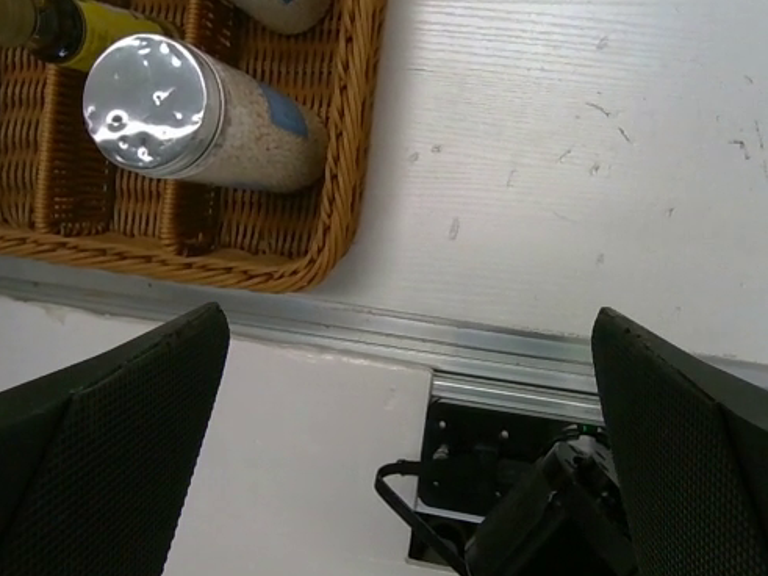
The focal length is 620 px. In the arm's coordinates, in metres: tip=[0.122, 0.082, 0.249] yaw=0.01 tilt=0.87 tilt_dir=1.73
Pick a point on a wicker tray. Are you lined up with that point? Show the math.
Wicker tray: at (24, 188)
Spot straight below the gripper: (489, 268)
Gap right in the image ~ -0.328 m
Gap up in the image ~ 0.051 m
Image right, in the arm's axes = (cos(yaw), sin(yaw)) = (cos(0.01), sin(0.01)) = (1.000, 0.010)
Image up, in the arm's axes = (-sin(yaw), cos(yaw)) = (-0.010, 1.000)
Move = gap right * image right + gap up * image up = -0.328 * (1.000, 0.010) + 0.051 * (-0.010, 1.000) = (-0.329, 0.048) m
Goal = tip + move = (0.122, 0.082) + (-0.329, 0.048) = (-0.207, 0.130) m
Length of the move = sqrt((-0.329)**2 + 0.048**2) = 0.332 m
Lined up (within 0.02 m)? 0.332 >= 0.02, so no
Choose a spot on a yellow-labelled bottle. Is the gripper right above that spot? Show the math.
Yellow-labelled bottle: at (63, 28)
Spot straight below the gripper: (489, 268)
Gap right in the image ~ -0.200 m
Gap up in the image ~ 0.121 m
Image right, in the arm's axes = (cos(yaw), sin(yaw)) = (cos(0.01), sin(0.01)) = (1.000, 0.010)
Image up, in the arm's axes = (-sin(yaw), cos(yaw)) = (-0.010, 1.000)
Move = gap right * image right + gap up * image up = -0.200 * (1.000, 0.010) + 0.121 * (-0.010, 1.000) = (-0.201, 0.119) m
Goal = tip + move = (0.122, 0.082) + (-0.201, 0.119) = (-0.079, 0.201) m
Length of the move = sqrt((-0.201)**2 + 0.119**2) = 0.234 m
Lined up (within 0.02 m)? 0.234 >= 0.02, so no
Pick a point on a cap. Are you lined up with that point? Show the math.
Cap: at (154, 102)
Spot straight below the gripper: (489, 268)
Gap right in the image ~ -0.122 m
Gap up in the image ~ 0.073 m
Image right, in the arm's axes = (cos(yaw), sin(yaw)) = (cos(0.01), sin(0.01)) = (1.000, 0.010)
Image up, in the arm's axes = (-sin(yaw), cos(yaw)) = (-0.010, 1.000)
Move = gap right * image right + gap up * image up = -0.122 * (1.000, 0.010) + 0.073 * (-0.010, 1.000) = (-0.123, 0.072) m
Goal = tip + move = (0.122, 0.082) + (-0.123, 0.072) = (-0.001, 0.154) m
Length of the move = sqrt((-0.123)**2 + 0.072**2) = 0.143 m
Lined up (within 0.02 m)? 0.143 >= 0.02, so no
